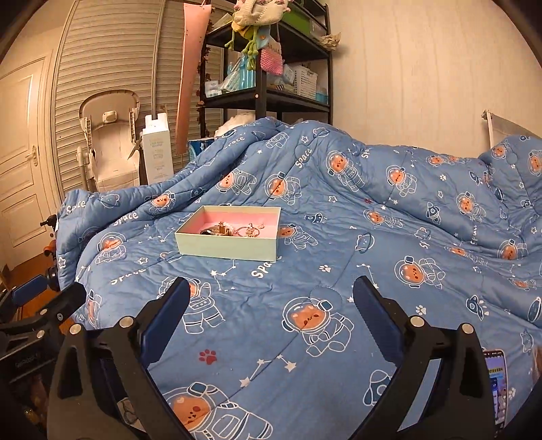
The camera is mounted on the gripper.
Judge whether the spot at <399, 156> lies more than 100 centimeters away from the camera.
no
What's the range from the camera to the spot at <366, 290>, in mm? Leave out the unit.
93
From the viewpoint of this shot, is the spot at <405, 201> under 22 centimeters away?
no
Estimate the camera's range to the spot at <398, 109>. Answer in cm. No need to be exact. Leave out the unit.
106
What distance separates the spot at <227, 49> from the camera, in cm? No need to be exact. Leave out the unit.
166
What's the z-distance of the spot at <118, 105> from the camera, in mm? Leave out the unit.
1022
